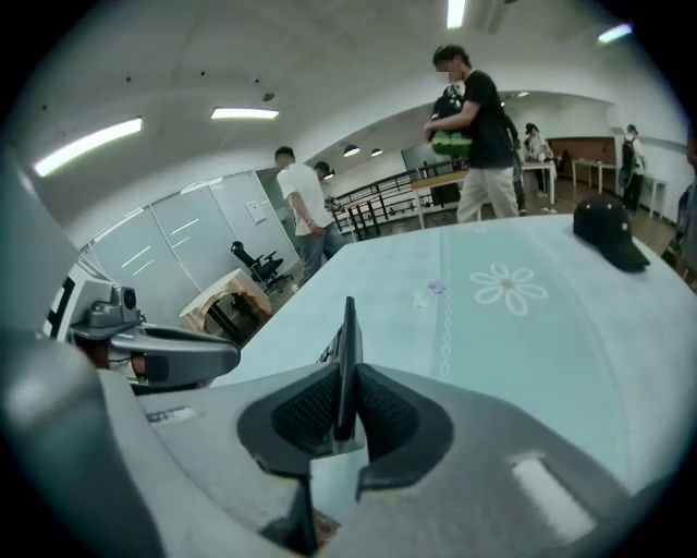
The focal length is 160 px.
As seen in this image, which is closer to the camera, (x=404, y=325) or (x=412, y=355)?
(x=412, y=355)

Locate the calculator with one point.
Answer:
(346, 360)

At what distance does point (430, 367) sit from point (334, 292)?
0.325m

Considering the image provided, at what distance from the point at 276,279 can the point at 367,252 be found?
8.778 feet

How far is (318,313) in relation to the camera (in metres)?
0.414

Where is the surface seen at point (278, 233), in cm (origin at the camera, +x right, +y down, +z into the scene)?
(-160.5, -102.8, 336.6)

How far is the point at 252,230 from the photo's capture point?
2.839m

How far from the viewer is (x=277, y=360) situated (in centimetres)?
32.1

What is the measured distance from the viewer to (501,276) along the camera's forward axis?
10.96 inches

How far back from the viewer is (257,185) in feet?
9.566

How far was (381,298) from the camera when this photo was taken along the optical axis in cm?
37.7

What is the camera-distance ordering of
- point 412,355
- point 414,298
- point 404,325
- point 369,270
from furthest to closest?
point 369,270
point 414,298
point 404,325
point 412,355

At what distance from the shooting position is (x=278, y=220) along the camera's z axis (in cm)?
338.1

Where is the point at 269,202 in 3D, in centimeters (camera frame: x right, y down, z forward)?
(-178.4, -171.2, 317.5)

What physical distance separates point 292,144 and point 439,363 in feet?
15.400

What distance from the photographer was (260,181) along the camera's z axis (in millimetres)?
3083

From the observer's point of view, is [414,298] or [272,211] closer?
[414,298]

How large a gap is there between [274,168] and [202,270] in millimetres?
2821
